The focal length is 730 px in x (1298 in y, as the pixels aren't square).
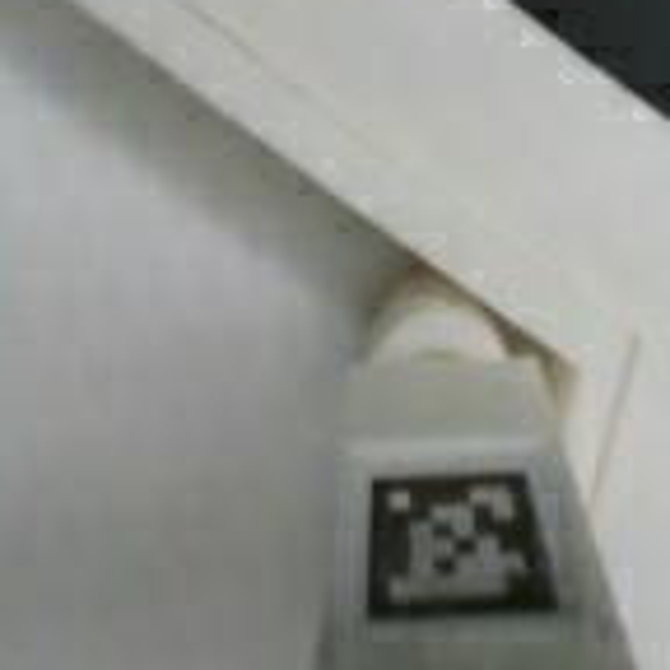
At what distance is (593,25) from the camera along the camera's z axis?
0.142 meters

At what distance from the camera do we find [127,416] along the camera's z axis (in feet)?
0.529

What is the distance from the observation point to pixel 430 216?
0.399 feet

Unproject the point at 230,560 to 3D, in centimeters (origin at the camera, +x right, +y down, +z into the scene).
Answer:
(-2.2, 2.7, 16.2)

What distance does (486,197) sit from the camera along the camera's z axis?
120 millimetres

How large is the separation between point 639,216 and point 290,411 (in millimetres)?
74

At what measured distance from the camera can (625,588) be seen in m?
0.123

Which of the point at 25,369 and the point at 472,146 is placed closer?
the point at 472,146

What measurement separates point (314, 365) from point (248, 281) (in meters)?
0.016

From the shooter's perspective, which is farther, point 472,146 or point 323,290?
point 323,290

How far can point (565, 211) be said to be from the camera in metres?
0.118

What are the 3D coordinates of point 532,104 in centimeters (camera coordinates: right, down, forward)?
(3.2, -2.1, 11.7)

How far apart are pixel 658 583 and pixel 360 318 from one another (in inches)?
2.53

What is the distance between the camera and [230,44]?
0.123 metres

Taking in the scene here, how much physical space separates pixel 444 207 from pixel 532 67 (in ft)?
0.062

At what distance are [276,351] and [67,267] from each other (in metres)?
0.044

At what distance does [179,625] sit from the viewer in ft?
0.540

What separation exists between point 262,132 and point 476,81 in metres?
0.035

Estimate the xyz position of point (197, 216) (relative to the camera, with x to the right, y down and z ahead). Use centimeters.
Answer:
(-2.8, -1.4, 15.5)

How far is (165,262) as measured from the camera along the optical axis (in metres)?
0.157
